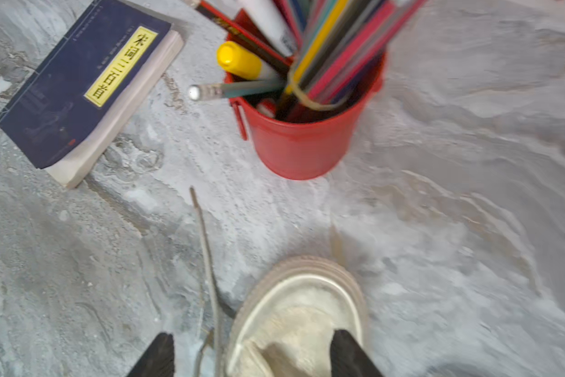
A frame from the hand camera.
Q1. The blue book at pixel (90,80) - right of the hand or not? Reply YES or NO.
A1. NO

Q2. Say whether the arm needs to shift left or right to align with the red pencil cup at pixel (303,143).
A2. right

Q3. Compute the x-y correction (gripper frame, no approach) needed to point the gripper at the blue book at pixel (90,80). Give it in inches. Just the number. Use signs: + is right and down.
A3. [-6.9, -1.1]

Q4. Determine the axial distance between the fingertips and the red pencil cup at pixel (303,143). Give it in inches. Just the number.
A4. 4.9

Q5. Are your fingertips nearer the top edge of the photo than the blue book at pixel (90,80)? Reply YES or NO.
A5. NO

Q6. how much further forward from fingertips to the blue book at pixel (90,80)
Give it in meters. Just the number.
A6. 0.267

